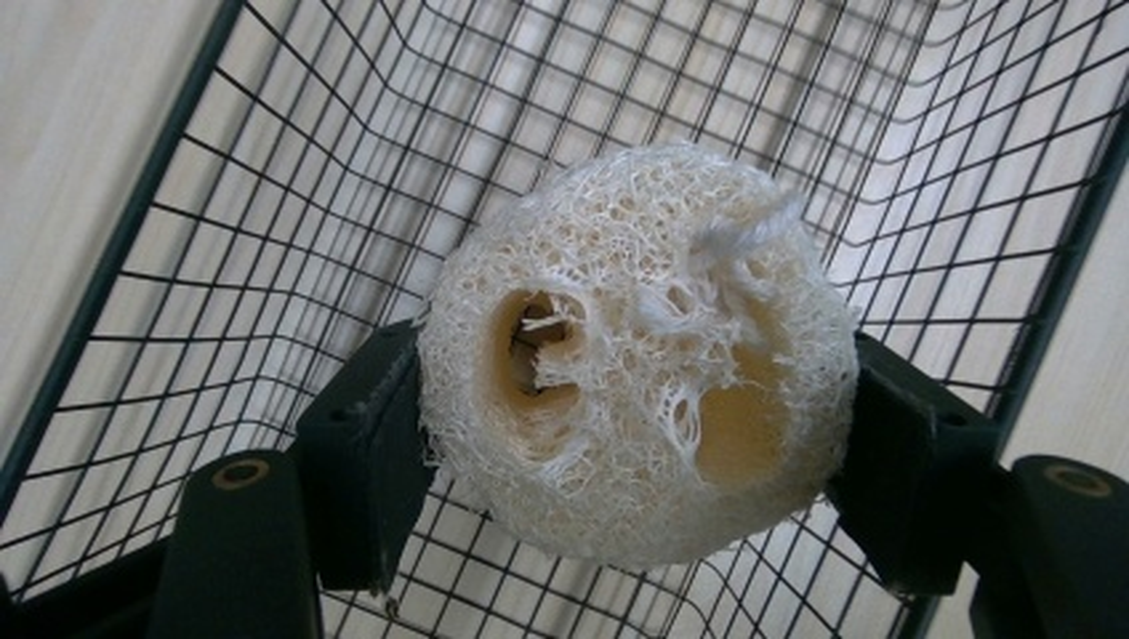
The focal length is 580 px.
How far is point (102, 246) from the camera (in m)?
0.17
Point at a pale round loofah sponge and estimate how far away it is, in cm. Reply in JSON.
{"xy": [637, 344], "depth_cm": 7.8}
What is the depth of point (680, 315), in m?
0.08
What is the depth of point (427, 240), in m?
0.17
